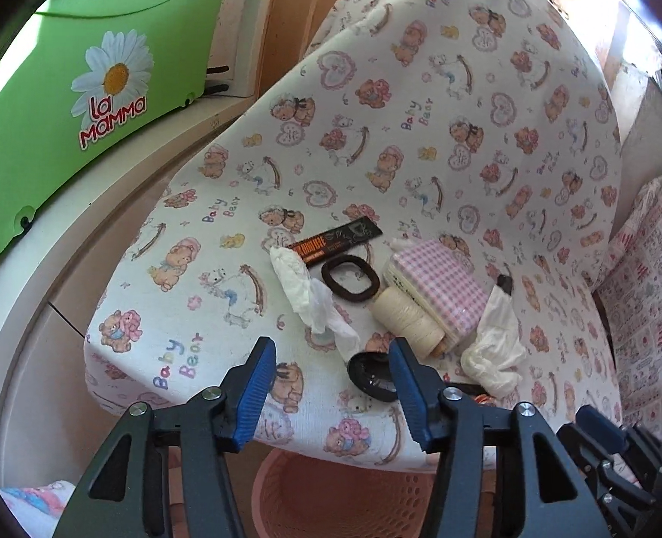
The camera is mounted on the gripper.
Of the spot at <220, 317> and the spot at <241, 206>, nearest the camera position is the spot at <220, 317>.
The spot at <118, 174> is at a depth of 17.8 cm.
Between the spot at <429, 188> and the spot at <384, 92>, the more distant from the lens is the spot at <429, 188>.
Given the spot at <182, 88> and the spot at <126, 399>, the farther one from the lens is the spot at <182, 88>.
